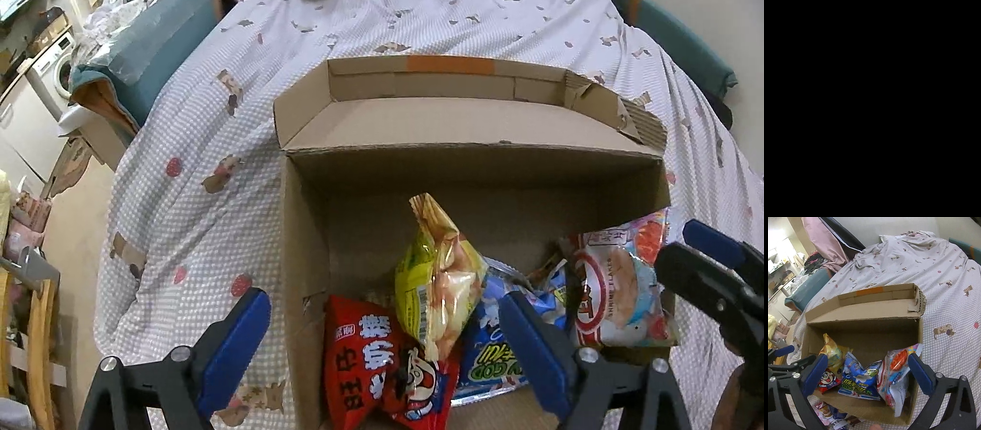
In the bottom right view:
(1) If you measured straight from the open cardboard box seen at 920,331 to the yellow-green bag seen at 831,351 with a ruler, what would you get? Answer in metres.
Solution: 0.177
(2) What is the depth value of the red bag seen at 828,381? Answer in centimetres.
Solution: 20.5
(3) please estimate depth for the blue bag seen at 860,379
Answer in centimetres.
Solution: 18.8
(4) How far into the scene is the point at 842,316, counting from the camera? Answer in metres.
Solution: 0.216
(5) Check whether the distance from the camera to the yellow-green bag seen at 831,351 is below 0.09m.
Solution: Nope.
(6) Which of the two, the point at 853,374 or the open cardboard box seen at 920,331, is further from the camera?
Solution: point at 853,374
